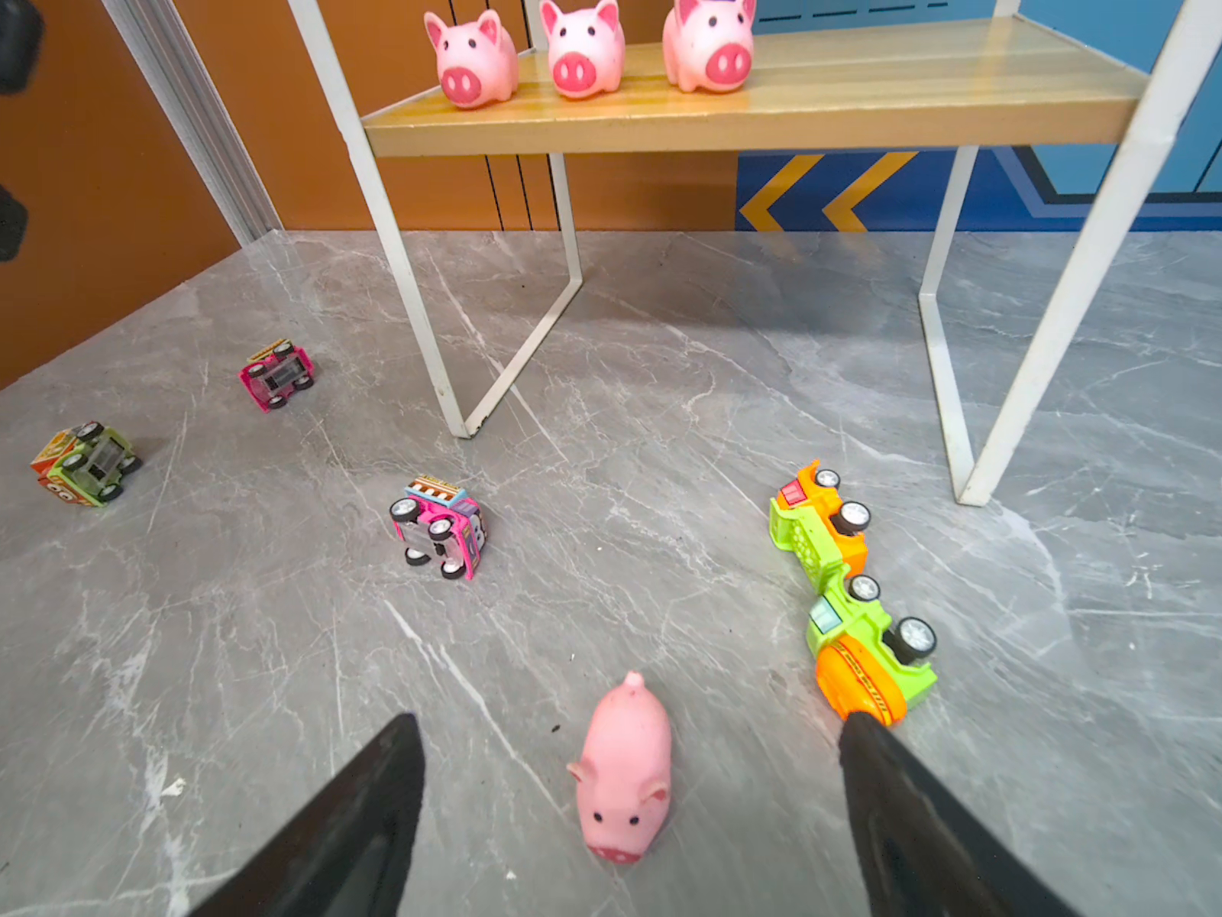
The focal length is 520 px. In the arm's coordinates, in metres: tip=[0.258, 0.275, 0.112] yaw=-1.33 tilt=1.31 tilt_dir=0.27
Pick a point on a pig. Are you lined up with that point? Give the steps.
Pig: pixel (620, 775)
Where the gripper would land, going straight down: (663, 873)
Offset right in the image ≈ -0.011 m
Offset up in the image ≈ 0.019 m
Image right, in the arm's axes = (cos(yaw), sin(yaw)) = (cos(-1.33), sin(-1.33)) = (0.238, -0.971)
Image up, in the arm's axes = (-sin(yaw), cos(yaw)) = (0.971, 0.238)
Move = offset right × image right + offset up × image up = -0.011 × (0.238, -0.971) + 0.019 × (0.971, 0.238) = (0.016, 0.015) m
Target = tip + move = (0.258, 0.275) + (0.016, 0.015) = (0.274, 0.290) m
Distance to move = √(0.016² + 0.015²) = 0.022 m
Lined up (within 0.02 m)? 0.022 ≥ 0.02, so no
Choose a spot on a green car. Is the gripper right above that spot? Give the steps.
Green car: pixel (101, 456)
Where the gripper would land, going straight down: (663, 873)
Offset right in the image ≈ -0.329 m
Offset up in the image ≈ 0.195 m
Image right, in the arm's axes = (cos(yaw), sin(yaw)) = (cos(-1.33), sin(-1.33)) = (0.238, -0.971)
Image up, in the arm's axes = (-sin(yaw), cos(yaw)) = (0.971, 0.238)
Move = offset right × image right + offset up × image up = -0.329 × (0.238, -0.971) + 0.195 × (0.971, 0.238) = (0.111, 0.366) m
Target = tip + move = (0.258, 0.275) + (0.111, 0.366) = (0.369, 0.641) m
Distance to move = √(0.111² + 0.366²) = 0.382 m
Lined up (within 0.02 m)? 0.382 ≥ 0.02, so no
